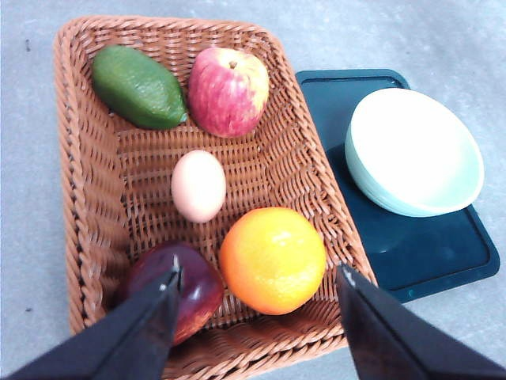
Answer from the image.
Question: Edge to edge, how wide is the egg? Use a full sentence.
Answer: The real-world width of the egg is close to 42 mm.

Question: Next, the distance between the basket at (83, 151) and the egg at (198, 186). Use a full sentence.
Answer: distance from the basket to the egg is roughly 84 mm

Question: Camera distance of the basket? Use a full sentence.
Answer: Relative to the camera, the basket sits at a depth of 255 mm.

